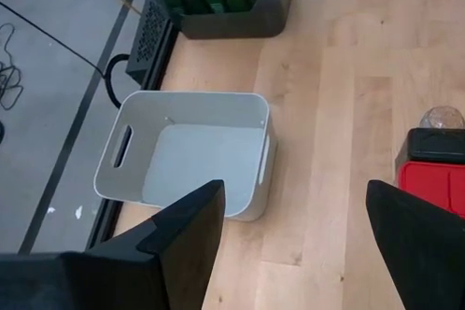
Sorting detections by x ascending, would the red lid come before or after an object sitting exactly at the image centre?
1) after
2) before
1
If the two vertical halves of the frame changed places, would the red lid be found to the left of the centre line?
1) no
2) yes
2
